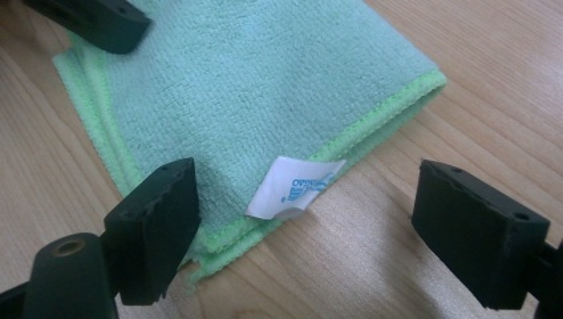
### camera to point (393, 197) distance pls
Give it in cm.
10.9

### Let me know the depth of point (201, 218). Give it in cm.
9.0

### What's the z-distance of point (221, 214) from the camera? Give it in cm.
8.9

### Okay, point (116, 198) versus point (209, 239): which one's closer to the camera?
point (209, 239)

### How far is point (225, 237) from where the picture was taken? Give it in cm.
8.7

